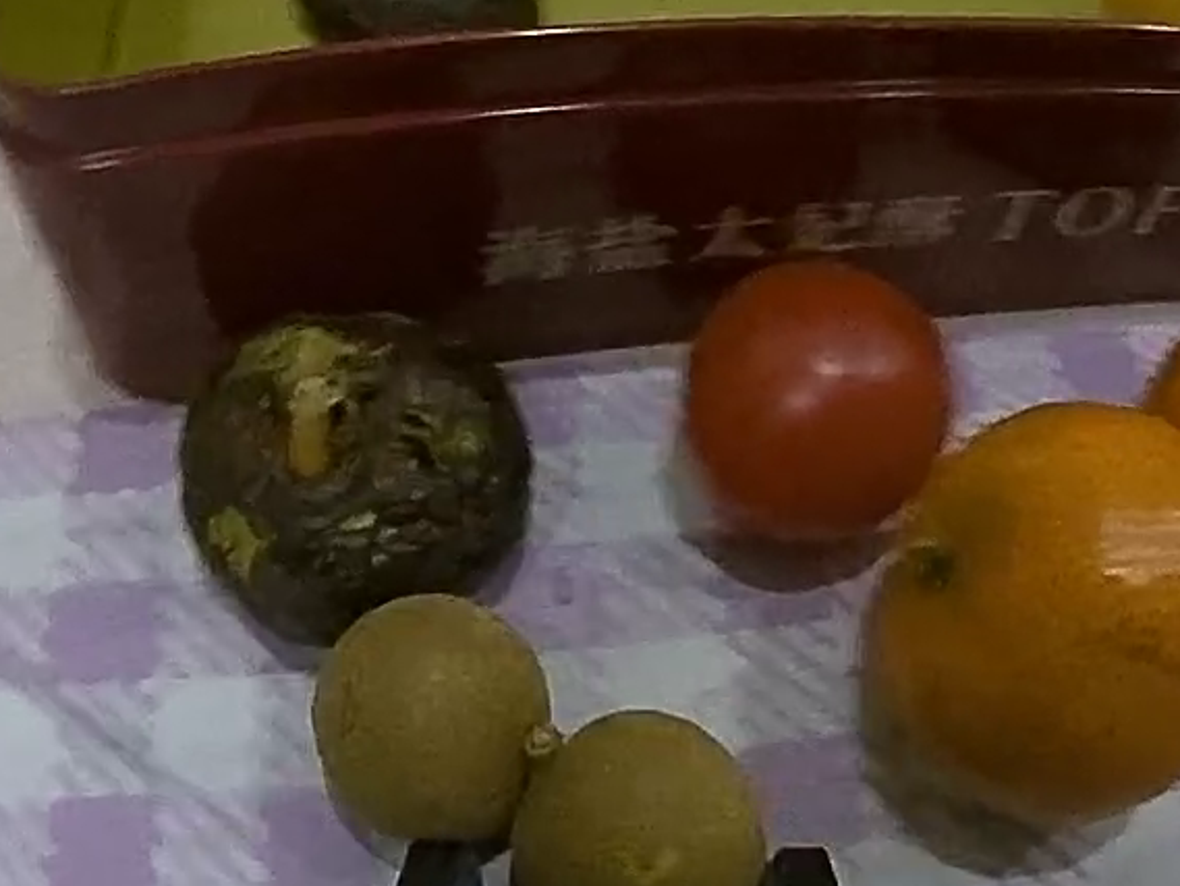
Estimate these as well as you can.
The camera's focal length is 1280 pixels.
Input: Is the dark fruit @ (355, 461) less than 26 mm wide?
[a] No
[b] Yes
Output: a
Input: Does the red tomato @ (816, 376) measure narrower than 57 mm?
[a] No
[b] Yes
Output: b
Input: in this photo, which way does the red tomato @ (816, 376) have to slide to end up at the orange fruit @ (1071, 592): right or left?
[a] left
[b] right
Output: b
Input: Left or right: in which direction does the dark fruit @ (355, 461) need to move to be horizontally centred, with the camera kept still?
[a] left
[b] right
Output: b
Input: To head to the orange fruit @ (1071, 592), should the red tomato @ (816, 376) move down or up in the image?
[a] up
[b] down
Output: b
